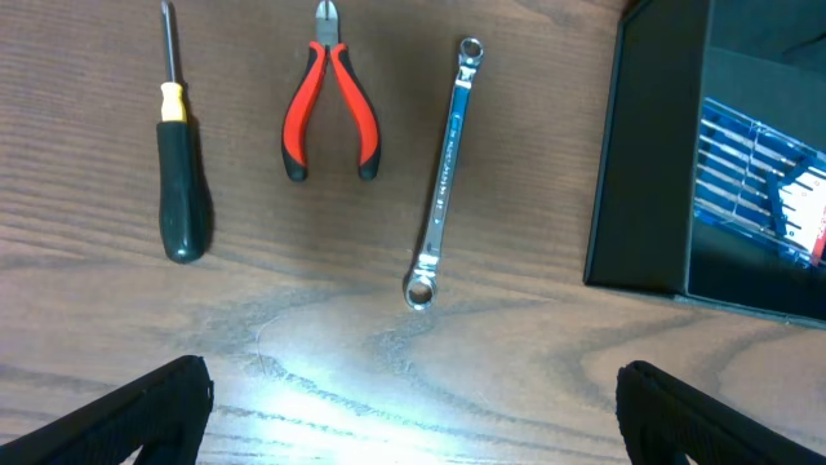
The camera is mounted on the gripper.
* **the screwdriver depth:** 21.8 cm.
* **gripper advance to level with the wrench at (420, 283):** 13.8 cm.
* **the screwdriver left-right offset relative to the gripper:** 12.0 cm to the left.
* **left/right shift for the wrench:** 0.3 cm to the right.
